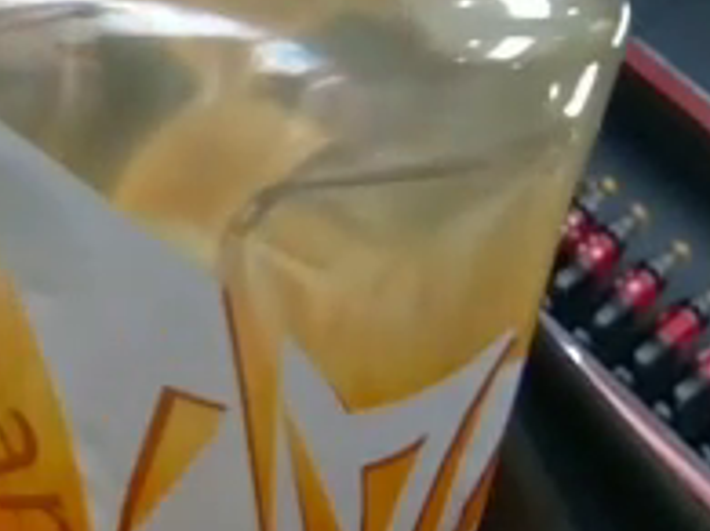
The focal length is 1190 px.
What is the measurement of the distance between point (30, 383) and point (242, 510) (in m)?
0.016

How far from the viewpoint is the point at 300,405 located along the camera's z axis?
0.075 metres

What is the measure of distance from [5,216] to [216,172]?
0.012 m

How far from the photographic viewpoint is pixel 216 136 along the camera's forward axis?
68 millimetres

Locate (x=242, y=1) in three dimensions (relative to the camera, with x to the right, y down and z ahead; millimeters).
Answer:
(-7, -15, 69)

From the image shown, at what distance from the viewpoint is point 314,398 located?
0.247ft

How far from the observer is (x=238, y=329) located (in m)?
0.071

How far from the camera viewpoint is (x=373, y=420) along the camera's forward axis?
79mm

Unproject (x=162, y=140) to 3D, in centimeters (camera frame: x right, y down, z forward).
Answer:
(-1.1, -0.7, 6.7)

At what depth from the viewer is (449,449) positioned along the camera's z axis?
85 mm

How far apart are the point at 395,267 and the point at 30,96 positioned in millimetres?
25

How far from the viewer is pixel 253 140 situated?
0.069m

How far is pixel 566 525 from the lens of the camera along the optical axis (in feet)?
0.306

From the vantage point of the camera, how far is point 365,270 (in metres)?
0.074

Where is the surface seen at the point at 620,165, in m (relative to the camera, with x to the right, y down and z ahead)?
(0.378, -0.147, 1.947)
